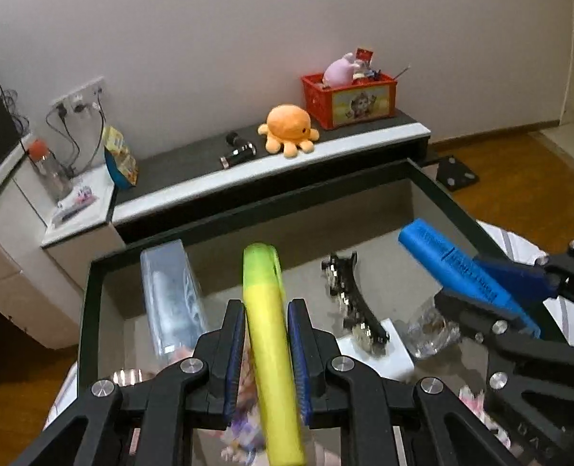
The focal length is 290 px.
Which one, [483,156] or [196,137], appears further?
[483,156]

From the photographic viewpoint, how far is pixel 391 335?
0.163 metres

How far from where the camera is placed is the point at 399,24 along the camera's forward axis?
997 millimetres

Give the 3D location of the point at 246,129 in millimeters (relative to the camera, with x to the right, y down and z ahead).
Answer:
(-156, -407, 1096)

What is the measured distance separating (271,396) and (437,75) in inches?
64.61

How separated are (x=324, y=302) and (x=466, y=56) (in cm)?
171.4

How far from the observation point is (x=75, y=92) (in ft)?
2.570

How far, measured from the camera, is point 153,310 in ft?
0.498

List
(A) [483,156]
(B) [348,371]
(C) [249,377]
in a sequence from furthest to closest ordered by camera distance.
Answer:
1. (A) [483,156]
2. (C) [249,377]
3. (B) [348,371]

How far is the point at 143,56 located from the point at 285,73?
1.803ft

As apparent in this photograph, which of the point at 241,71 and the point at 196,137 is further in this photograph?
the point at 196,137

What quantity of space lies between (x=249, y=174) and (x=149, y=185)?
359 mm

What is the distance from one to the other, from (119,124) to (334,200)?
3.496 ft

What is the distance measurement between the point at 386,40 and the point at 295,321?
136.0 centimetres

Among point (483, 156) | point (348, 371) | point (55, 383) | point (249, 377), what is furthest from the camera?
point (483, 156)

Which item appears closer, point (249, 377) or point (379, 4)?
point (249, 377)

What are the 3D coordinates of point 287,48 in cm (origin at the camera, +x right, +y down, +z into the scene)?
(1.6, -70.8, 97.1)

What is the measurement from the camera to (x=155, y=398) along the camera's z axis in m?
0.062

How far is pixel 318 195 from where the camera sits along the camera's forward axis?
0.225 meters

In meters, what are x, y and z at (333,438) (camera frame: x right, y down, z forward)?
(0.029, 0.117, 0.136)

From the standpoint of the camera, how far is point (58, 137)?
0.855 m

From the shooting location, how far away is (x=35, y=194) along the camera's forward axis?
765 mm

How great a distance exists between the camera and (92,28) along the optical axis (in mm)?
662
